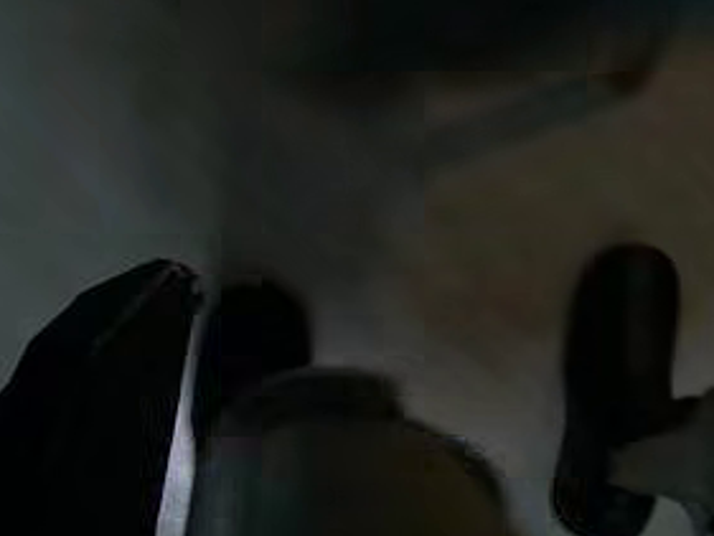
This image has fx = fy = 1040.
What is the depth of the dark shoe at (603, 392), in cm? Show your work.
Physical span ≈ 6.3 cm
Endpoints: (566, 389), (672, 398)
Span in the image = √((672 - 566)² + (398 - 389)²) = 106 px
Depth = focal length · physical span / span in the image = 1040 · 6.3 / 106 = 61.8 cm
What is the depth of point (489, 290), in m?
0.62
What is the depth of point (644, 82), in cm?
65.2
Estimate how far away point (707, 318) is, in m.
0.65
